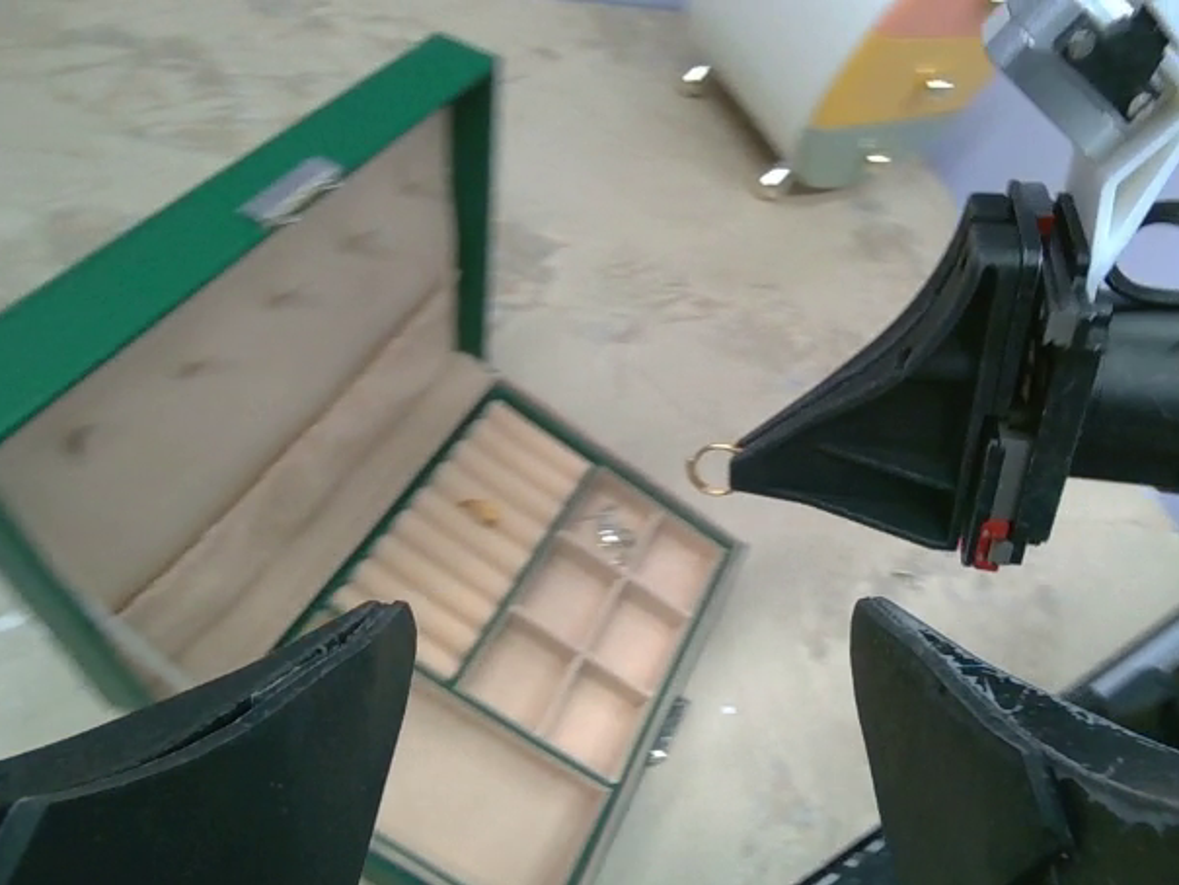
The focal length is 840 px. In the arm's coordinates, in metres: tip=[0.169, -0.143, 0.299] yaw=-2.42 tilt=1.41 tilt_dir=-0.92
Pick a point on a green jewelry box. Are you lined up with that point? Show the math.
Green jewelry box: pixel (227, 447)
Spot straight below the gripper: (387, 847)
Offset right in the image ≈ -0.093 m
Offset up in the image ≈ 0.106 m
Image right, in the arm's axes = (cos(yaw), sin(yaw)) = (cos(-2.42), sin(-2.42)) = (-0.751, -0.661)
Image up, in the arm's axes = (-sin(yaw), cos(yaw)) = (0.661, -0.751)
Move = offset right * image right + offset up * image up = -0.093 * (-0.751, -0.661) + 0.106 * (0.661, -0.751) = (0.140, -0.018) m
Goal = tip + move = (0.169, -0.143) + (0.140, -0.018) = (0.309, -0.161) m
Distance to move = sqrt(0.140^2 + (-0.018)^2) = 0.141 m
Lined up (within 0.02 m)? 0.141 >= 0.02, so no
